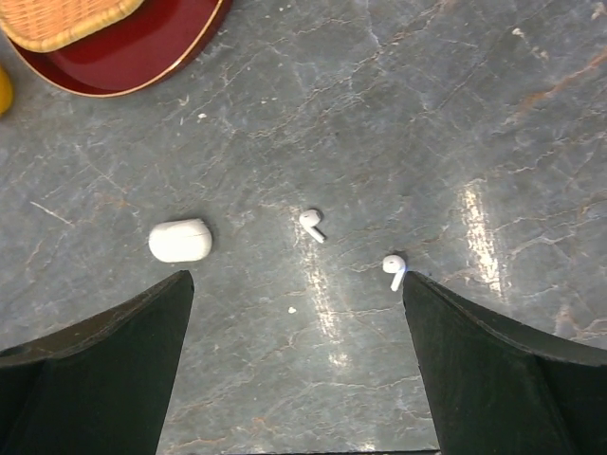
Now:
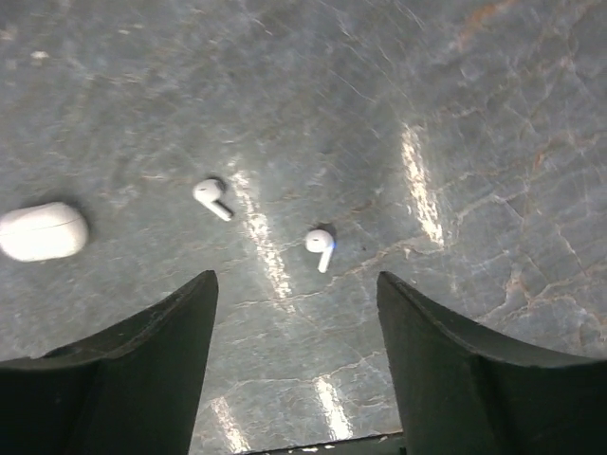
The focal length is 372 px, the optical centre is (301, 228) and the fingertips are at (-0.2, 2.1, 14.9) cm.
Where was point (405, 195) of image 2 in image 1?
[467, 232]
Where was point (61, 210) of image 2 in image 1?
[196, 225]
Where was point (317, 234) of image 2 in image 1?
[392, 258]
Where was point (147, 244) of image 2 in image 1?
[254, 257]
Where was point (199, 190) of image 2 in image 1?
[303, 216]
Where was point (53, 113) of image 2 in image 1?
[203, 155]
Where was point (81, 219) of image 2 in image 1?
[209, 233]
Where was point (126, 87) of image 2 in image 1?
[258, 139]
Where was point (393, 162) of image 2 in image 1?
[458, 205]
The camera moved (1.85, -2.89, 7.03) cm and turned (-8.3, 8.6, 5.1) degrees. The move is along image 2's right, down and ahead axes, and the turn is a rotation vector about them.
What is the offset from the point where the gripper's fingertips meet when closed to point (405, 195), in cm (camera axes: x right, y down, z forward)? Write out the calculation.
In image 1: (467, 232)
Lens distortion: small
Corrected for the turn = (467, 232) rotated by (8.3, -8.6, -5.1) degrees = (403, 167)
Shift in y = 167 - 195 = -28 px
Pixels from centre = 167 - 228 = -61 px
Depth = (focal length · move down - pixels from centre · move ahead) / shift = (372 · (-2.89) - (-61) · 7.03) / (-28) = (-1075.08 - (-428.83)) / (-28) = -646.25 / (-28) = 23.1 cm
Right of the camera = (x - centre x) · depth / focal length = (405 - 301) · 23.1 / 372 = 6.5 cm
Down from the camera = (y - centre y) · depth / focal length = (195 - 228) · 23.1 / 372 = -2.0 cm
Offset = (right, down, depth) - fingertips = (6.5, -2.0, 23.1) - (-0.2, 2.1, 14.9) = (6.7, -4.1, 8.2) cm
Between the fingers? no
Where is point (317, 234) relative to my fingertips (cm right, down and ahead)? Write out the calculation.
In image 1: (392, 258)
Lens distortion: small
Corrected for the turn = (392, 258) rotated by (8.3, -8.6, -5.1) degrees = (334, 198)
Shift in y = 198 - 234 = -36 px
Pixels from centre = 198 - 228 = -30 px
Depth = (focal length · move down - pixels from centre · move ahead) / shift = (372 · (-2.89) - (-30) · 7.03) / (-36) = (-1075.08 - (-210.9)) / (-36) = -864.18 / (-36) = 24.0 cm
Right of the camera = (x - centre x) · depth / focal length = (317 - 301) · 24.0 / 372 = 1.0 cm
Down from the camera = (y - centre y) · depth / focal length = (234 - 228) · 24.0 / 372 = 0.4 cm
Offset = (right, down, depth) - fingertips = (1.0, 0.4, 24.0) - (-0.2, 2.1, 14.9) = (1.2, -1.7, 9.1) cm
Between the fingers? no
